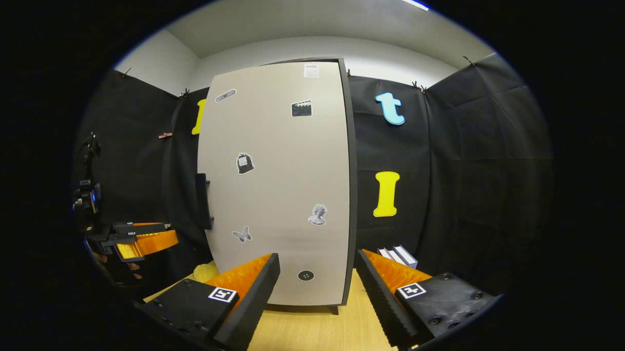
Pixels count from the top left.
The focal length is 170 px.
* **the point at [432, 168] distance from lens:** 82 cm.
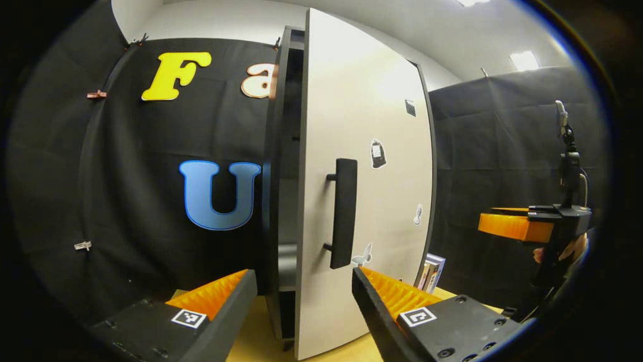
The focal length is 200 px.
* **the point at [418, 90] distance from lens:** 42 cm.
